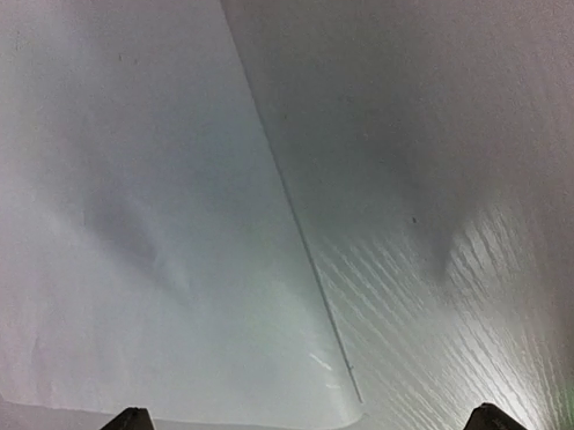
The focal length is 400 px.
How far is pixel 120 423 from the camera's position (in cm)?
8.2

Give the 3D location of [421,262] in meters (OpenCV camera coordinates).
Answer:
(0.039, 0.014, 0.110)

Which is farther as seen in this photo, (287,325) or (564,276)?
(287,325)

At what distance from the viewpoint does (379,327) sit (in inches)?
4.95

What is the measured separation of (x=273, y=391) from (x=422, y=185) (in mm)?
107

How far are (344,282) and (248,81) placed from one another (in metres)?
0.064

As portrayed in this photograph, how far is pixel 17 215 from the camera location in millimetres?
132

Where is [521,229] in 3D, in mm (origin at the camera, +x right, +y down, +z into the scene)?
(65, 3, 98)

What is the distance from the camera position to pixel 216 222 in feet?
0.379

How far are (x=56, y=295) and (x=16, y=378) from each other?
0.133m

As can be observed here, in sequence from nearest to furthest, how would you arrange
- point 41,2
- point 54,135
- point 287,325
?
1. point 41,2
2. point 54,135
3. point 287,325

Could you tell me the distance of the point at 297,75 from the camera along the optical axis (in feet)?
0.294

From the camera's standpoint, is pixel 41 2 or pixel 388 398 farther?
pixel 388 398

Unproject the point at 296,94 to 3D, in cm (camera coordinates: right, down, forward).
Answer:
(0.2, -2.9, 9.2)

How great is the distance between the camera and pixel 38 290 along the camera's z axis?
0.503 feet

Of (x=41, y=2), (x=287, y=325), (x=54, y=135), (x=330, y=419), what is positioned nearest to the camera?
(x=41, y=2)

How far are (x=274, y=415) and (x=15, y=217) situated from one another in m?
0.140

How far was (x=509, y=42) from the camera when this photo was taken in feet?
0.246

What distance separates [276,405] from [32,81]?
156 millimetres

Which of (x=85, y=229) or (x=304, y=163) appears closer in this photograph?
(x=304, y=163)

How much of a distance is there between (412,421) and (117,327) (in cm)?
13.3

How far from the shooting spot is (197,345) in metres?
0.148

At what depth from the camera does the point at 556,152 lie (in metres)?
0.085
